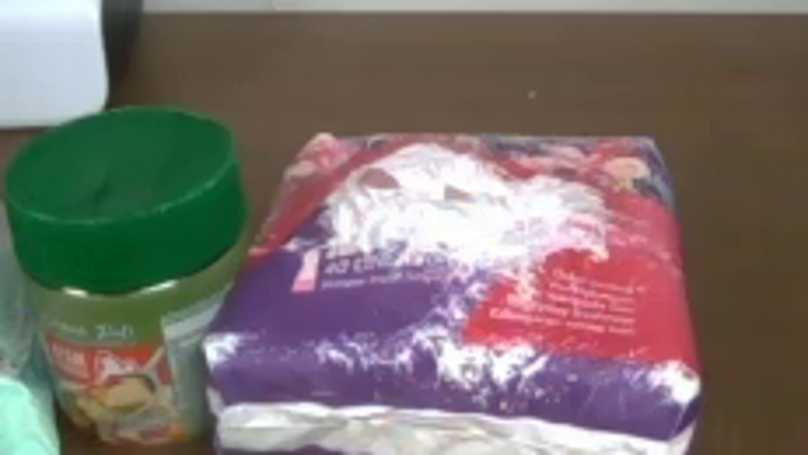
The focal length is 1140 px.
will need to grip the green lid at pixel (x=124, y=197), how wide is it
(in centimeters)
6.1cm
